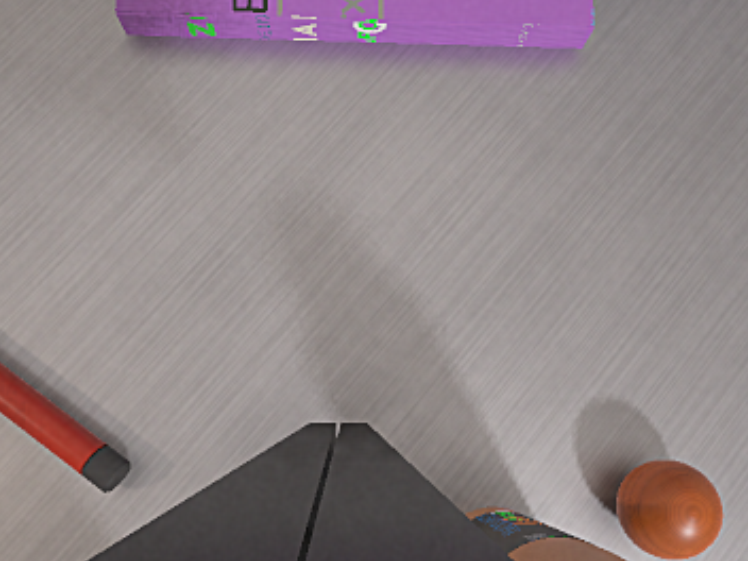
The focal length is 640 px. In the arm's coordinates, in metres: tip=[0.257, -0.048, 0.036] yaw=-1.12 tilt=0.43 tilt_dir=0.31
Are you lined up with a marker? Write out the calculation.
Marker: at (5, 392)
Where the gripper would land: (341, 435)
Gap right in the image ≈ -0.119 m
Gap up in the image ≈ 0.015 m
Image right, in the arm's axes = (cos(yaw), sin(yaw)) = (cos(-1.12), sin(-1.12)) = (0.436, -0.900)
Image up, in the arm's axes = (-sin(yaw), cos(yaw)) = (0.900, 0.436)
Move = gap right × image right + gap up × image up = -0.119 × (0.436, -0.900) + 0.015 × (0.900, 0.436) = (-0.038, 0.114) m
Target = tip + move = (0.257, -0.048) + (-0.038, 0.114) = (0.219, 0.066) m
Distance to move = √((-0.038)² + 0.114²) = 0.120 m
Lined up (within 0.02 m)? 0.120 ≥ 0.02, so no
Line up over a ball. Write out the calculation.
Ball: at (670, 508)
Where the gripper would land: (341, 435)
Gap right in the image ≈ 0.112 m
Gap up in the image ≈ -0.024 m
Image right, in the arm's axes = (cos(yaw), sin(yaw)) = (cos(-1.12), sin(-1.12)) = (0.436, -0.900)
Image up, in the arm's axes = (-sin(yaw), cos(yaw)) = (0.900, 0.436)
Move = gap right × image right + gap up × image up = 0.112 × (0.436, -0.900) + (-0.024) × (0.900, 0.436) = (0.027, -0.111) m
Target = tip + move = (0.257, -0.048) + (0.027, -0.111) = (0.284, -0.159) m
Distance to move = √(0.027² + (-0.111)²) = 0.114 m
Lined up before the move (within 0.02 m)? 0.114 ≥ 0.02, so no
